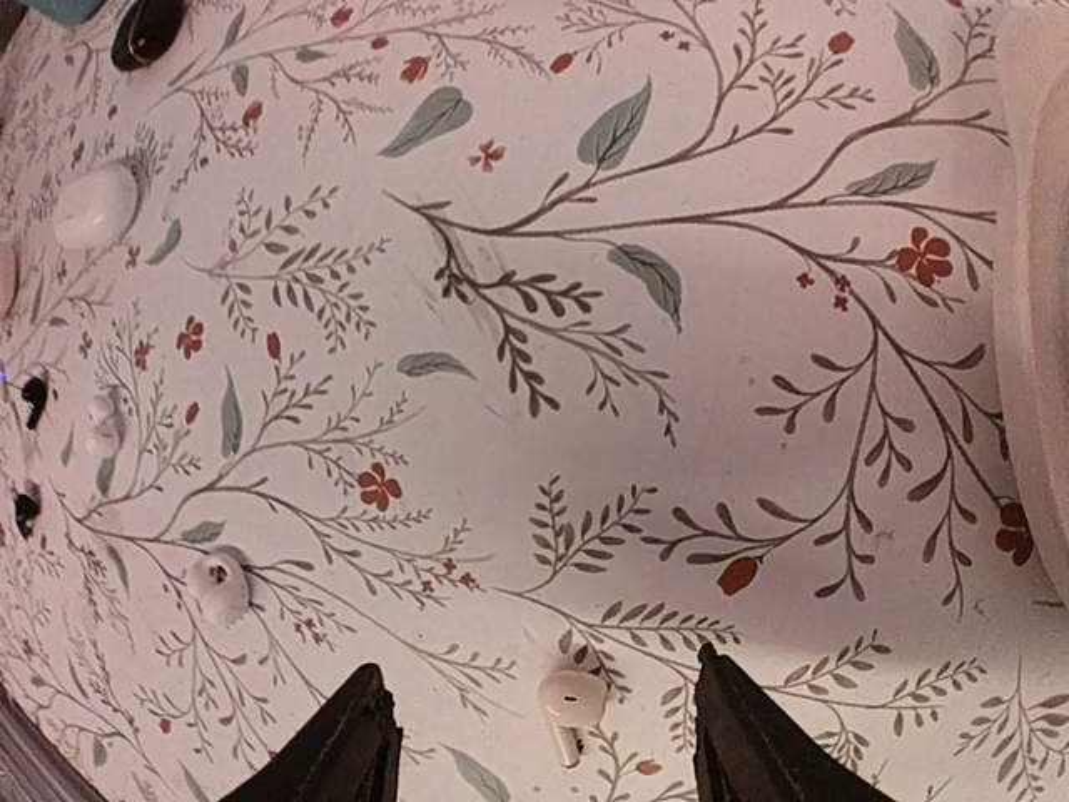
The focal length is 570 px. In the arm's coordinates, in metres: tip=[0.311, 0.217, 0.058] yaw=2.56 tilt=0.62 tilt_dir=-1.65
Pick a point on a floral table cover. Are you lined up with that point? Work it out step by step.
Floral table cover: at (552, 329)
Where the gripper would land, going straight down: (604, 617)
Error right in the picture ≈ -0.011 m
Error up in the picture ≈ 0.074 m
Picture right, in the arm's axes = (cos(yaw), sin(yaw)) = (cos(2.56), sin(2.56)) = (-0.836, 0.549)
Picture up, in the arm's axes = (-sin(yaw), cos(yaw)) = (-0.549, -0.836)
Move = error right × picture right + error up × picture up = -0.011 × (-0.836, 0.549) + 0.074 × (-0.549, -0.836) = (-0.031, -0.068) m
Target = tip + move = (0.311, 0.217) + (-0.031, -0.068) = (0.280, 0.149) m
Distance to move = √((-0.031)² + (-0.068)²) = 0.075 m
Lined up (within 0.02 m)? 0.075 ≥ 0.02, so no
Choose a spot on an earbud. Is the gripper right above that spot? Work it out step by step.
Earbud: at (570, 694)
Where the gripper would land, going straight down: (604, 617)
Error right in the picture ≈ -0.006 m
Error up in the picture ≈ -0.020 m
Picture right, in the arm's axes = (cos(yaw), sin(yaw)) = (cos(2.56), sin(2.56)) = (-0.836, 0.549)
Picture up, in the arm's axes = (-sin(yaw), cos(yaw)) = (-0.549, -0.836)
Move = error right × picture right + error up × picture up = -0.006 × (-0.836, 0.549) + (-0.020) × (-0.549, -0.836) = (0.016, 0.013) m
Target = tip + move = (0.311, 0.217) + (0.016, 0.013) = (0.327, 0.230) m
Distance to move = √(0.016² + 0.013²) = 0.021 m
Lined up (within 0.02 m)? 0.021 ≥ 0.02, so no
